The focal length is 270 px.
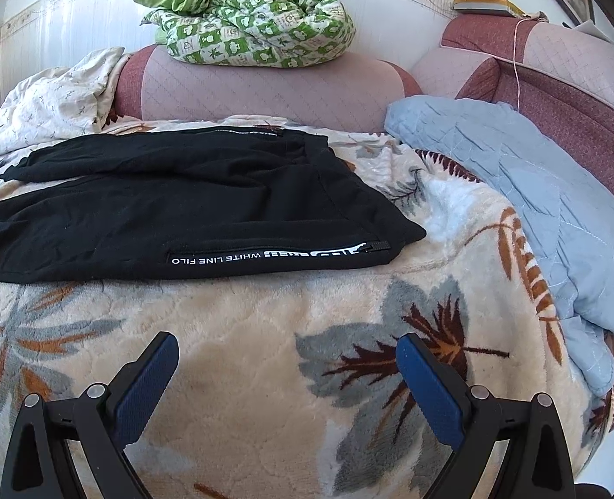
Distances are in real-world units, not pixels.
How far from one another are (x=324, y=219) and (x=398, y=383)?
0.453 feet

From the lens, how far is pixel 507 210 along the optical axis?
19.2cm

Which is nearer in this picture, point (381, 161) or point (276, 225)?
point (276, 225)

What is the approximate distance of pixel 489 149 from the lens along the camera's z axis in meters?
0.295

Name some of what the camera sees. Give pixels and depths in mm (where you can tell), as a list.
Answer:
- light blue quilt [521, 192]
- green checked quilt [247, 14]
- white patterned pillow [51, 101]
- pants [187, 217]: 192 mm

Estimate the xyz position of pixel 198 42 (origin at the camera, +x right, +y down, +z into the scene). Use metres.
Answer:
(-0.208, -0.421, 0.383)

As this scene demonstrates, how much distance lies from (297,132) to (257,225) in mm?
263

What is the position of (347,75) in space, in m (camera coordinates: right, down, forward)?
(0.099, -0.397, 0.513)

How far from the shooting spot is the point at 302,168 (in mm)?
247

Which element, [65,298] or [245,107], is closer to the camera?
[65,298]

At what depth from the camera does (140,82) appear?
0.423 metres

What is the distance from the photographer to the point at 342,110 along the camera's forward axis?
21.47 inches

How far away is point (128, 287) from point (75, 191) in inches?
6.46

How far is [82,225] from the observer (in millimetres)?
161

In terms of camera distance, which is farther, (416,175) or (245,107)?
(245,107)

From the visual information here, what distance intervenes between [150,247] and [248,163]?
0.469 ft

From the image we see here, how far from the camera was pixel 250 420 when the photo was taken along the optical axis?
0.322 ft

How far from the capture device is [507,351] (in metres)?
0.131
